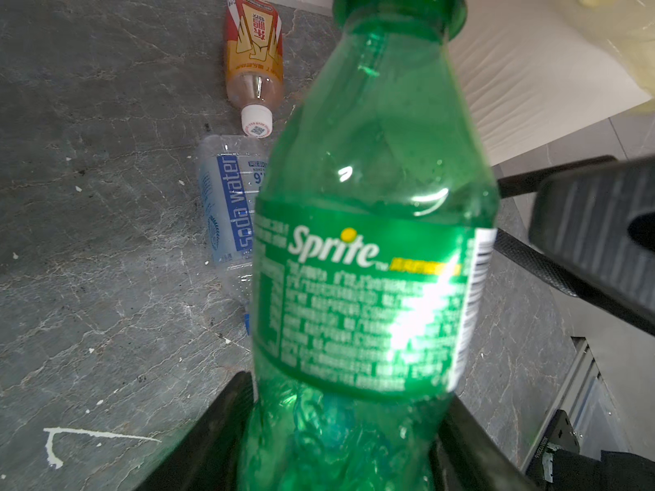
**how far is pixel <128, 112> from pixel <552, 57> in real life
Measure in meters. Just the number.**
0.398

**Can you tell how far pixel <552, 57> is from the camera, in meters? Just the number.**
0.244

**How far into the scene is pixel <187, 355>, counting from the camera, in meters? Just the number.**
0.237

**the camera and pixel <128, 112> more than 0.11 m apart?**
yes

**From the camera's point of view, which is nearer: pixel <110, 31> or pixel <12, 132>?**
pixel <12, 132>

